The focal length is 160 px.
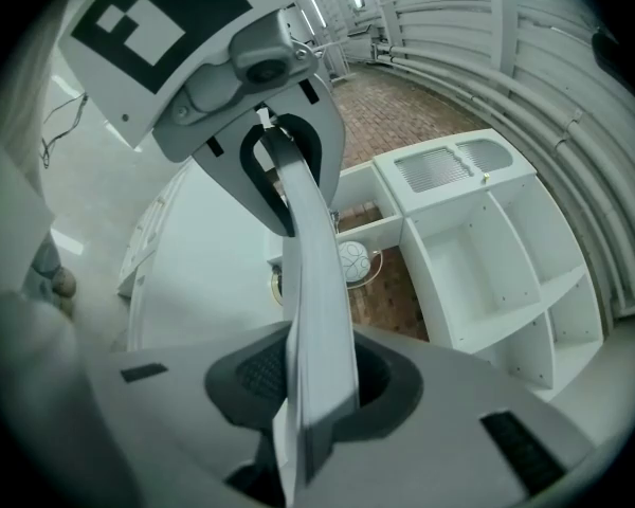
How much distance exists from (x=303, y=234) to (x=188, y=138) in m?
0.09

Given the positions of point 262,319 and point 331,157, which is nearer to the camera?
point 331,157

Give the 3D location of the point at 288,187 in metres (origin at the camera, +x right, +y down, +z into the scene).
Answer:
(-0.018, -0.040, 0.092)

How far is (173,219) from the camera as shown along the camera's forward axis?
303 mm

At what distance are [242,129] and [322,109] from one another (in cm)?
4.8

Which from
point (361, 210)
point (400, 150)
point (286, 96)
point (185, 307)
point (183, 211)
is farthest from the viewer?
point (361, 210)

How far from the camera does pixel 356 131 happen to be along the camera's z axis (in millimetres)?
1126

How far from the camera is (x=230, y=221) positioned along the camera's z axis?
1.506ft

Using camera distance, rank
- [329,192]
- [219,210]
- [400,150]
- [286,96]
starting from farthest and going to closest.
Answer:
[400,150], [219,210], [329,192], [286,96]

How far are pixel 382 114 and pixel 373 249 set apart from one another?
1385mm

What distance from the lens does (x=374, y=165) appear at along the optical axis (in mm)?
543

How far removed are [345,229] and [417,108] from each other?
1.42 metres

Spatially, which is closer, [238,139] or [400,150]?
[238,139]

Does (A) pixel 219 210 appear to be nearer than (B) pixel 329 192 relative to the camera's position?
No

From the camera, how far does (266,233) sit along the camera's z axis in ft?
2.02

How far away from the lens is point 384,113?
1.09 meters

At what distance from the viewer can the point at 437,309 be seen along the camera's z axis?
13.98 inches

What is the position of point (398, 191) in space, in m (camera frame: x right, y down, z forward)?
(0.257, -0.198, 0.451)

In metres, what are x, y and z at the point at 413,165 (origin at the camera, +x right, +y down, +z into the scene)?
(0.345, -0.314, 0.473)

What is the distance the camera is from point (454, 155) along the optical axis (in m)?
0.41

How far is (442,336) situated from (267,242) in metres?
0.65

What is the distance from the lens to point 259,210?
0.11 metres

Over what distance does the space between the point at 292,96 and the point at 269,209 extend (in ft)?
0.24
